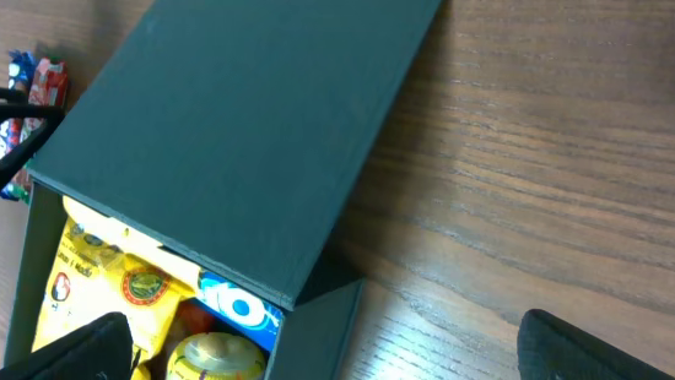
1. Pick the farther one: pixel [79, 63] or pixel [293, 103].
pixel [79, 63]
2. Estimate the distance from the camera to pixel [388, 375].
21.9 cm
3. Could you estimate how far pixel [588, 298] is from the camera?
18.1 cm
4. Depth reading at pixel [443, 345]?
20.7 cm
5. Is it more than 10 cm from the camera to pixel [10, 85]? Answer yes or no.
yes
6. Guess how far pixel [239, 215] is from the lens.
17.6 cm
7. Please determine how far apart pixel [10, 85] and pixel [293, 103] are.
32.4 cm
